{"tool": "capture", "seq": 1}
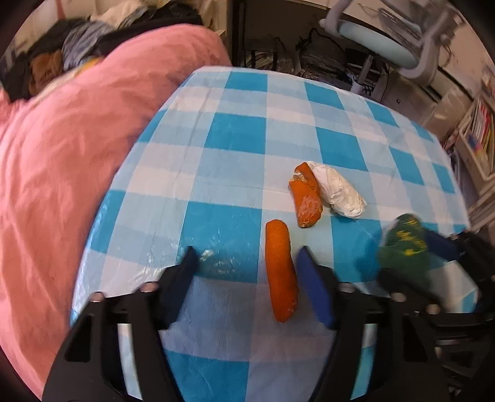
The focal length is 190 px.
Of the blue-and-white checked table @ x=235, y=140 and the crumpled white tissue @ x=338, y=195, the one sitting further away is the blue-and-white checked table.
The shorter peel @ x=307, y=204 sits 12.9 cm from the camera.
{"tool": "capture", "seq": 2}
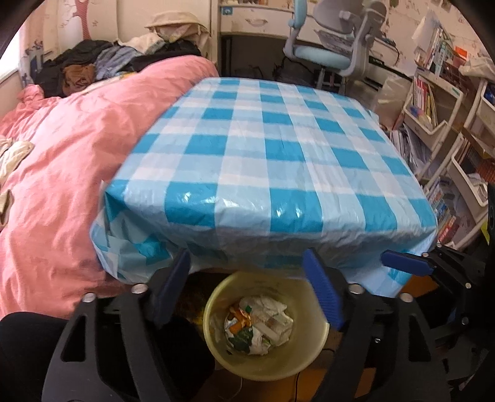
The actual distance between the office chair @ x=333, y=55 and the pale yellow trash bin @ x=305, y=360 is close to 102.5 cm.
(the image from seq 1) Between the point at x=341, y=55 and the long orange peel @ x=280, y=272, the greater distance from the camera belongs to the point at x=341, y=55.
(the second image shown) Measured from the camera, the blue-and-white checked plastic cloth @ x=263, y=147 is 26.5 cm away.
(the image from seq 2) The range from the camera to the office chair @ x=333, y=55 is 59.2 cm.
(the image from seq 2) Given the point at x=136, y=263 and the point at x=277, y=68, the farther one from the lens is the point at x=277, y=68.
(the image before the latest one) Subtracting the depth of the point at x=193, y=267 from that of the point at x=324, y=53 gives 77.9 cm.
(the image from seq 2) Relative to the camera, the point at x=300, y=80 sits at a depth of 128.4 cm.
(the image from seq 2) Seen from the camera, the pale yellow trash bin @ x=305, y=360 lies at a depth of 22.4 cm.
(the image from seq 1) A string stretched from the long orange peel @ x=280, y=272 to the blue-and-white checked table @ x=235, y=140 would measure 12.3 cm.
